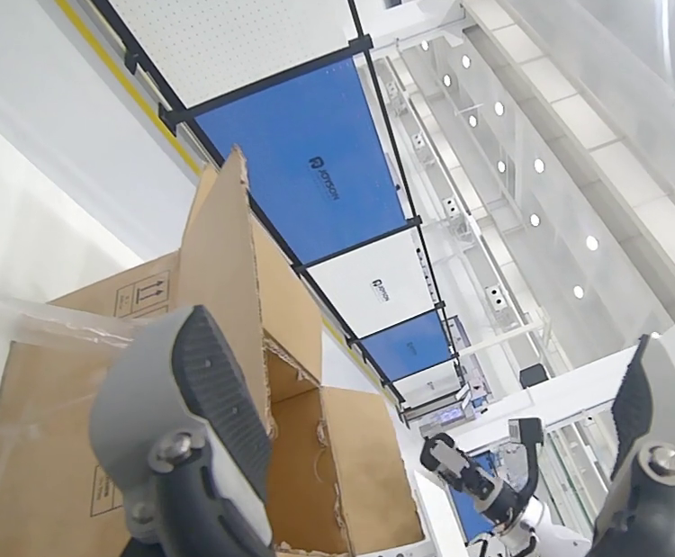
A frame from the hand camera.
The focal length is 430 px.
The range offset of point <581, 395> beyond point <133, 131> is 9 feet.
The range offset of point <611, 339> beyond point <310, 176> is 9 feet.
The range offset of point <44, 11> beyond point <150, 515> is 6 feet.
The picture puts point <98, 514> at a depth of 1 foot.
The distance from point <310, 176> to point <98, 514> is 9 feet.
